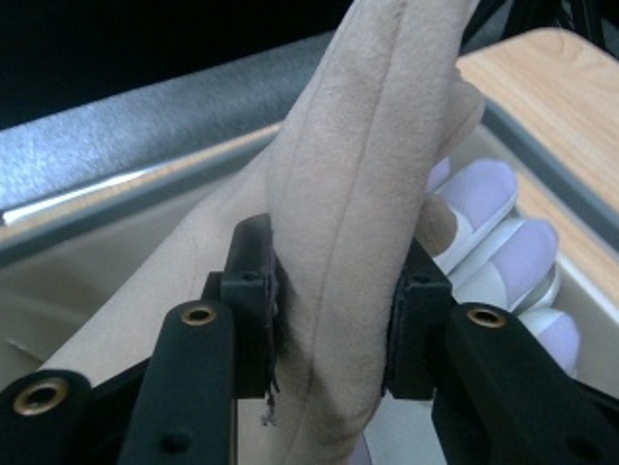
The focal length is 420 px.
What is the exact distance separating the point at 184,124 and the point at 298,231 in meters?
1.119

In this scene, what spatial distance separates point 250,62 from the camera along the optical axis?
4.001 ft

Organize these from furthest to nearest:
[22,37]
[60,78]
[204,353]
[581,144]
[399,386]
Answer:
1. [60,78]
2. [22,37]
3. [581,144]
4. [399,386]
5. [204,353]

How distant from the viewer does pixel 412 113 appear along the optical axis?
0.259 feet

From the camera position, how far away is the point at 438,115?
0.262ft

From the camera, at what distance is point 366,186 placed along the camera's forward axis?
0.080 m

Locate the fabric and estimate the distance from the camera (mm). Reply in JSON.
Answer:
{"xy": [351, 252], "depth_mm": 80}

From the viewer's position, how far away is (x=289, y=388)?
0.086m

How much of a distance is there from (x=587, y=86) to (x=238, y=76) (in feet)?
3.350

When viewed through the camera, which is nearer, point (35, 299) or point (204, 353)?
point (204, 353)

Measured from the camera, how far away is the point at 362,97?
0.079 meters

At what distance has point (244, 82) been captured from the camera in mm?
1184

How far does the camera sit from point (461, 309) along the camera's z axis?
0.241 feet

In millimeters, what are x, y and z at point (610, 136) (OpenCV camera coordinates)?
(200, -64, 297)

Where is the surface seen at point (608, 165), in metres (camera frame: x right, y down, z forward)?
(0.190, -0.043, 0.283)

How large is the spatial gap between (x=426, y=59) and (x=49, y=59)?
111.3 centimetres

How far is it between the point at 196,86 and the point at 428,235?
1.207 m

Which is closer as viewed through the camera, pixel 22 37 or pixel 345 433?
pixel 345 433
